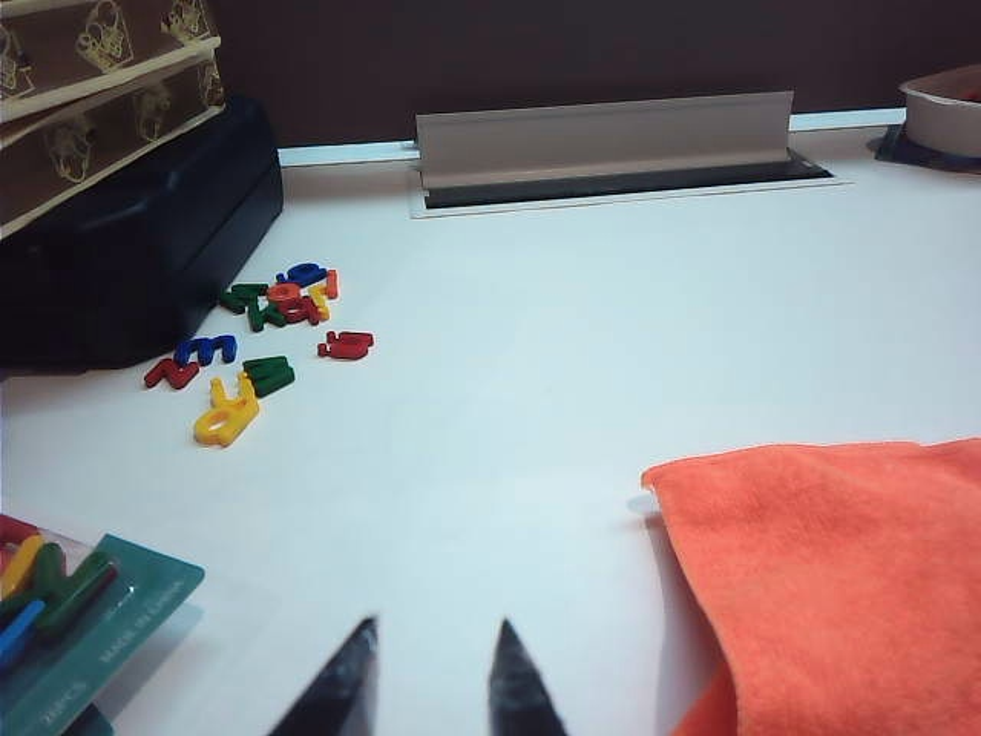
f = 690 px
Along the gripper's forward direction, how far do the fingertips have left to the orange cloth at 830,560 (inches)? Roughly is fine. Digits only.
5
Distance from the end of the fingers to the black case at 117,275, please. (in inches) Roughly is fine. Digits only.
14
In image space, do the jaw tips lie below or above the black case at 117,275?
below
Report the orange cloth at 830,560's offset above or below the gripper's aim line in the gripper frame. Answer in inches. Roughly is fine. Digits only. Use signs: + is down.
4
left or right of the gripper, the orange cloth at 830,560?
right
